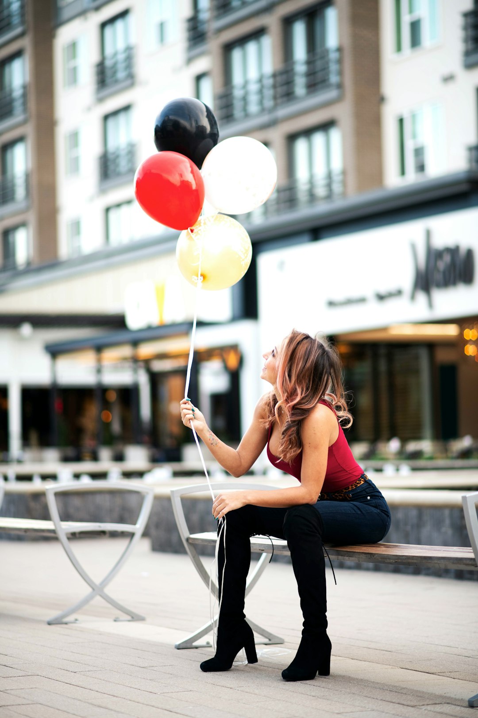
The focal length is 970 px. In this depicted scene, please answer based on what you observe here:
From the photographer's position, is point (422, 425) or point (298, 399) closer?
point (298, 399)

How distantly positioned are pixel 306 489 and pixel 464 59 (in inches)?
707

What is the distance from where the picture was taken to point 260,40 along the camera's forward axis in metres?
25.9

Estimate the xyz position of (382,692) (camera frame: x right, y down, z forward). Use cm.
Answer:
(62, 145, 423)

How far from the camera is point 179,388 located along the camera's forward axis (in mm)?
27578

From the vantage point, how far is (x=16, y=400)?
31062 mm

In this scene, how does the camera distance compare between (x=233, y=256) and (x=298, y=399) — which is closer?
(x=298, y=399)

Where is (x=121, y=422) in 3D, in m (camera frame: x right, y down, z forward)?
(-4.21, 2.27, 34.72)

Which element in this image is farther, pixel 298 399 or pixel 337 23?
pixel 337 23

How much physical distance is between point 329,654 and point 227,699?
0.69 m

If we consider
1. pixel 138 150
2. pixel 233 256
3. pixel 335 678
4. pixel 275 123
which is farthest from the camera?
pixel 138 150

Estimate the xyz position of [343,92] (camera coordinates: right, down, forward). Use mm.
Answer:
(2452, -6226, 22719)

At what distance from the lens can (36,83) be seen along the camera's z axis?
3594 cm

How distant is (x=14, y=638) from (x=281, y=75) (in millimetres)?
21183

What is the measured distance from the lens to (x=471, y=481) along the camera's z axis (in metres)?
10.5

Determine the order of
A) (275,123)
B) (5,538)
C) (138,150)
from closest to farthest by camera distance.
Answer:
(5,538)
(275,123)
(138,150)

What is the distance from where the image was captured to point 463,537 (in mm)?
7875

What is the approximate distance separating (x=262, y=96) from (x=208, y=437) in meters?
21.8

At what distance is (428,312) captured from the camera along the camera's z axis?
18.4 m

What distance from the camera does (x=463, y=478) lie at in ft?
36.0

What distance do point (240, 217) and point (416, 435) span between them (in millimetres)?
7458

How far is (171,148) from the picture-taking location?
5898mm

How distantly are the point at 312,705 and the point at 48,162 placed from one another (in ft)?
111
